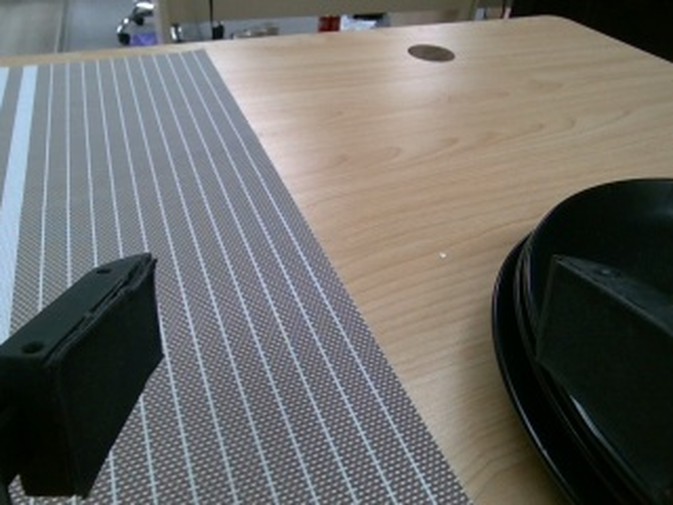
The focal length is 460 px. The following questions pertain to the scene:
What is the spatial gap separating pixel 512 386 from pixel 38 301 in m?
0.206

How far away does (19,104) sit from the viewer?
0.334 metres

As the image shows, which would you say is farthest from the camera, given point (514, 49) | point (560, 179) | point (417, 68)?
point (514, 49)

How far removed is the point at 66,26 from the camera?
2034 mm

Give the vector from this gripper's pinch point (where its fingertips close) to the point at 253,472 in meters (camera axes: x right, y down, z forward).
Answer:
(-0.033, 0.071, 0.047)

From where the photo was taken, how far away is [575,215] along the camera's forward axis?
221 mm

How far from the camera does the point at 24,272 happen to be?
21.6 centimetres

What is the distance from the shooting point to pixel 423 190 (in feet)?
0.987

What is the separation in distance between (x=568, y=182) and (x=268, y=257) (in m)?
0.219

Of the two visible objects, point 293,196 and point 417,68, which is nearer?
point 293,196

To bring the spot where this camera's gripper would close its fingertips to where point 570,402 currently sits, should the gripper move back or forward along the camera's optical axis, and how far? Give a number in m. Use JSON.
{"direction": "forward", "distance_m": 0.035}

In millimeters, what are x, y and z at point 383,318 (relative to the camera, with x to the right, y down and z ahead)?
(22, 31, 219)

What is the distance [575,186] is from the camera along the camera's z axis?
0.320m

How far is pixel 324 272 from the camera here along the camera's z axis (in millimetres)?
237

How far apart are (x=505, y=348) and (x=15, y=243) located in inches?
9.55

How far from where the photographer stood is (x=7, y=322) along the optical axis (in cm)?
19.4

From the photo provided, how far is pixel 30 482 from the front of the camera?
0.062 metres

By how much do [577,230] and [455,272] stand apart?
0.198ft

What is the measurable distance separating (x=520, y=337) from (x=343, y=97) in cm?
27.7

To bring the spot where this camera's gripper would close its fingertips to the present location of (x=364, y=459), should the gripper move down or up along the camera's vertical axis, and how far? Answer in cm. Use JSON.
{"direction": "down", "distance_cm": 6.9}

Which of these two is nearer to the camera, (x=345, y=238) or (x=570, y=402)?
(x=570, y=402)

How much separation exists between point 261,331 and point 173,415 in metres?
0.052

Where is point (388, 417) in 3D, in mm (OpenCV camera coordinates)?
(20, 65, 182)

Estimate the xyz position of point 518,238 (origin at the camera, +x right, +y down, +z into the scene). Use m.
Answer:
(0.106, -0.008, 0.272)

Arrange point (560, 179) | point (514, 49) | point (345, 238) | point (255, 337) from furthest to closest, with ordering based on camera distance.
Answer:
1. point (514, 49)
2. point (560, 179)
3. point (345, 238)
4. point (255, 337)

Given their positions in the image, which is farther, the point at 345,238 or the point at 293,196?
the point at 293,196

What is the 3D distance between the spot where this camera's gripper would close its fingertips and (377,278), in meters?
0.125
